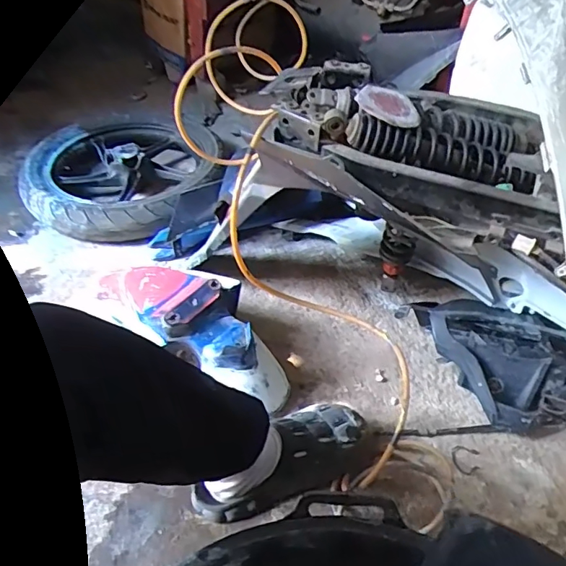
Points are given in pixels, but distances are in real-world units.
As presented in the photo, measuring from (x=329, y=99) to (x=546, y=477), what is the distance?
0.616 meters

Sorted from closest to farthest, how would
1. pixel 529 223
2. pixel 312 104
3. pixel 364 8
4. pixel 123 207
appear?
pixel 529 223 → pixel 312 104 → pixel 123 207 → pixel 364 8

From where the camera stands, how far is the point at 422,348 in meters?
0.924

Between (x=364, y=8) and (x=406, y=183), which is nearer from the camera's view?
(x=406, y=183)

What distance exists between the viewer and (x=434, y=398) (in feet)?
2.799

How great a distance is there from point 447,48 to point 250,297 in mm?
673

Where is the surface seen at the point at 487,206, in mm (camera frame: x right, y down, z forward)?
(237, -89, 595)

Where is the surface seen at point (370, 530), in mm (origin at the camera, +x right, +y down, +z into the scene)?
(90, 253, 526)

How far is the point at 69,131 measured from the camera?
1.237 metres

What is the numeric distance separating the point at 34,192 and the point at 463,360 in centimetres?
89.3

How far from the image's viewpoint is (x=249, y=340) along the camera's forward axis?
0.778m

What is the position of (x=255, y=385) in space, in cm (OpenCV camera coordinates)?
(-4.1, 15.7, 78.4)

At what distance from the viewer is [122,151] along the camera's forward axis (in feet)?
3.835

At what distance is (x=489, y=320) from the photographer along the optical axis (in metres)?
0.858

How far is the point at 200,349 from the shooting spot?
774 mm

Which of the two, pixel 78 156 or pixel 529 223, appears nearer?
pixel 529 223

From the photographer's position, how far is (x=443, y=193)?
23.85 inches

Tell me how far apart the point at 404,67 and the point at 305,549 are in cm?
100.7

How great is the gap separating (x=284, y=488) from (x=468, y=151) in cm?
50.7

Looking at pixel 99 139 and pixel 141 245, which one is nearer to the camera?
pixel 141 245

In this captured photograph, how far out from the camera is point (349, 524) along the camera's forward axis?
20.82 inches

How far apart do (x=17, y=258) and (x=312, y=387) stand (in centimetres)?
67.3

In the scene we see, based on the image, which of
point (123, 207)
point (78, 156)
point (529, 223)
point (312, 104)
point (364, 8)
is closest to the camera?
point (529, 223)
